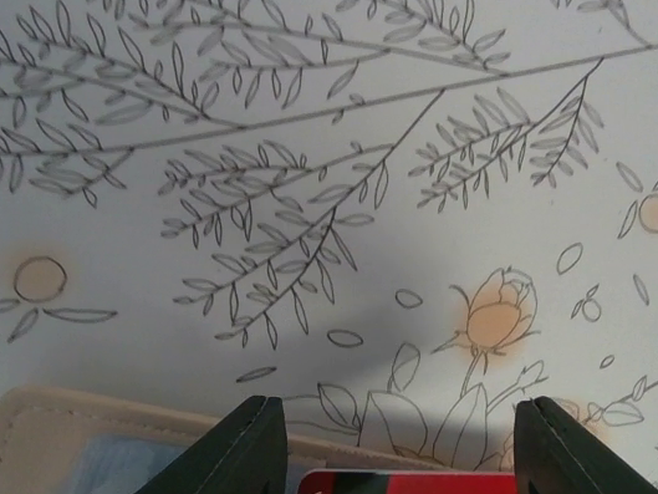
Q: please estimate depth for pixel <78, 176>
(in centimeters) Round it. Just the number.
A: 10
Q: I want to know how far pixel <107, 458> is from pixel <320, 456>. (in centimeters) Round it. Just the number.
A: 4
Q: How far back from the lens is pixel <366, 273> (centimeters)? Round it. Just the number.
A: 11
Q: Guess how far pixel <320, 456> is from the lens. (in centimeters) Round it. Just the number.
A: 11
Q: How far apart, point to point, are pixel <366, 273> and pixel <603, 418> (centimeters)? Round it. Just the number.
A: 7
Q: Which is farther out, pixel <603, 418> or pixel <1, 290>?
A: pixel <603, 418>
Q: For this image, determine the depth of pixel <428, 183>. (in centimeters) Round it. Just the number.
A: 11
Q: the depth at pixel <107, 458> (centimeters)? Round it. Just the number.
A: 11
